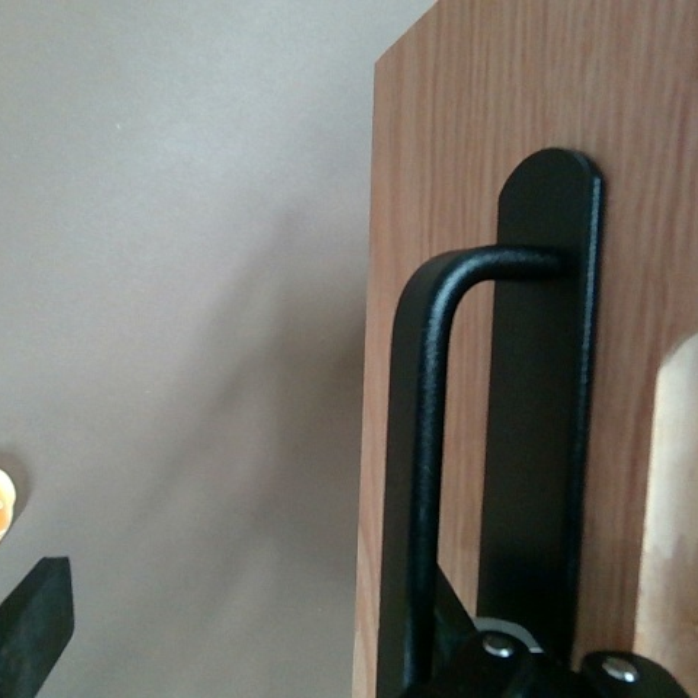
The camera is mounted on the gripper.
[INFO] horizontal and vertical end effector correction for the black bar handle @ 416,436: 1.5 inches right, then 1.8 inches up
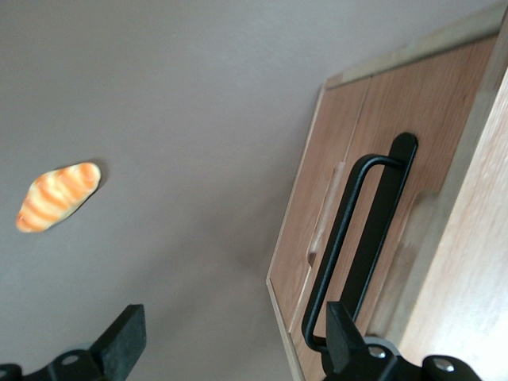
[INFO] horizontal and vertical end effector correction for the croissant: 10.4 inches left, then 0.2 inches up
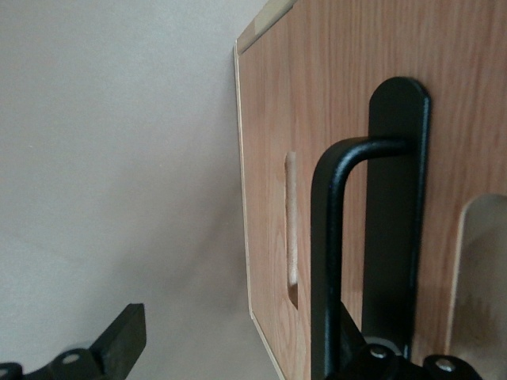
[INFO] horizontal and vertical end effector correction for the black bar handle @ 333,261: 1.5 inches right, then 1.5 inches up
